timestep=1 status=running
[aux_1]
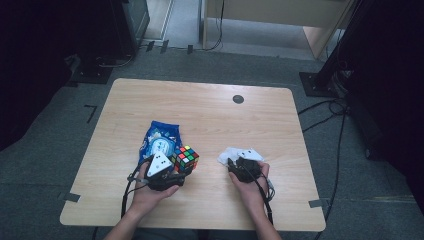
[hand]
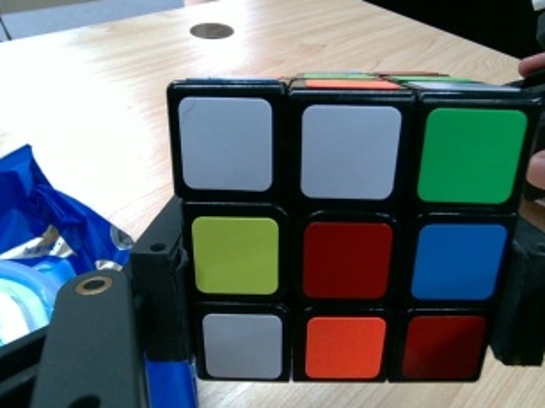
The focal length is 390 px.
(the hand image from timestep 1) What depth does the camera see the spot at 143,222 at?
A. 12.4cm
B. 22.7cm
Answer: B. 22.7cm
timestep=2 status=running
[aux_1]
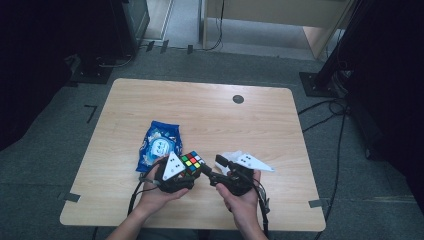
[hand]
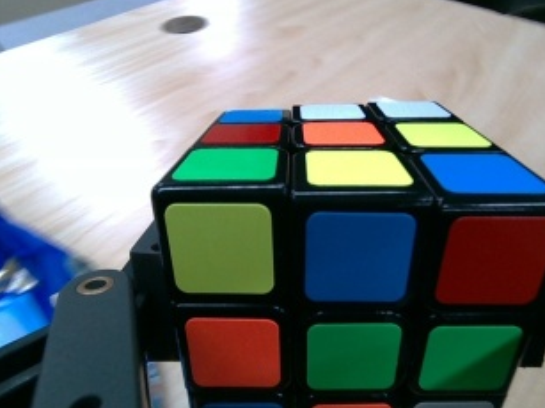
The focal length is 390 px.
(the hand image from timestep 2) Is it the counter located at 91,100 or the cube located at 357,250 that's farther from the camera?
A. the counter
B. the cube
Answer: A. the counter
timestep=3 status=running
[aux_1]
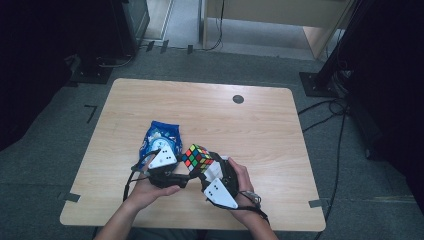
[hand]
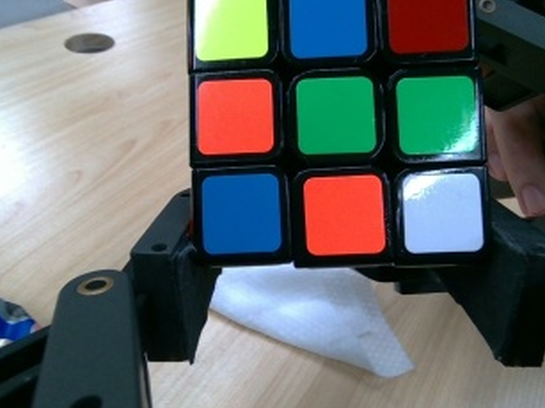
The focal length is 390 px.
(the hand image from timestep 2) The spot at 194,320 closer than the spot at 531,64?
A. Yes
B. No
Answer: A. Yes
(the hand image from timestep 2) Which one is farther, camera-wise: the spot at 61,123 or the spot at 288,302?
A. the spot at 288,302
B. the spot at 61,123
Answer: B. the spot at 61,123
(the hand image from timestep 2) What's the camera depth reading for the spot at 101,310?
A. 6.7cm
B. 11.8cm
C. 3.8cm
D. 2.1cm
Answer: A. 6.7cm
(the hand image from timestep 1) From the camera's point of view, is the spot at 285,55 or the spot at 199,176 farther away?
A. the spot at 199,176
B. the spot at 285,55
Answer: B. the spot at 285,55
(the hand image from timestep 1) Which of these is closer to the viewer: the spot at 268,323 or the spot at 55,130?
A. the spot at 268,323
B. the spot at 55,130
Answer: A. the spot at 268,323
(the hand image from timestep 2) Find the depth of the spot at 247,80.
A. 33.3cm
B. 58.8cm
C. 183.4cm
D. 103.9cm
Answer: A. 33.3cm
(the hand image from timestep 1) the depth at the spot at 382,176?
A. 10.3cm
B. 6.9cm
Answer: B. 6.9cm
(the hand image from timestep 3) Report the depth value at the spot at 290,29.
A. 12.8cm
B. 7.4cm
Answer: B. 7.4cm
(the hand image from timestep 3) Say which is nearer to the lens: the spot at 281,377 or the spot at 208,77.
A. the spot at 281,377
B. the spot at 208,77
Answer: B. the spot at 208,77
